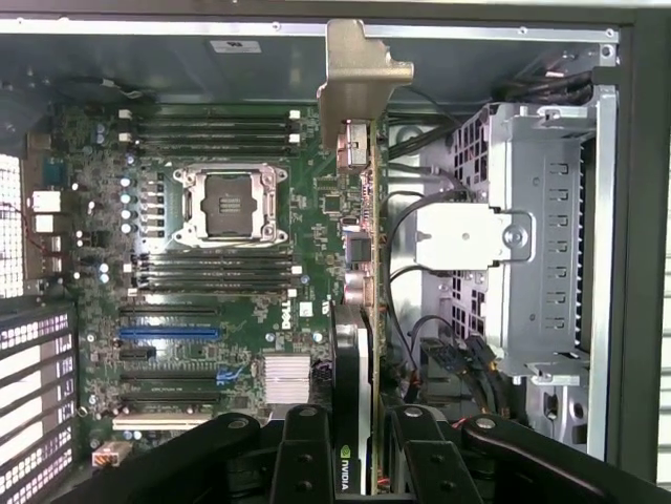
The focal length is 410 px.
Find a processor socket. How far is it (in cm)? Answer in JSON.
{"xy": [229, 204], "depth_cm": 37.3}
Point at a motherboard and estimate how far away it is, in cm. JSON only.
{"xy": [217, 230], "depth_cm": 37.3}
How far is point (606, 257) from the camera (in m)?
0.238
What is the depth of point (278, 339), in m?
0.382
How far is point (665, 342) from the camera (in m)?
0.245
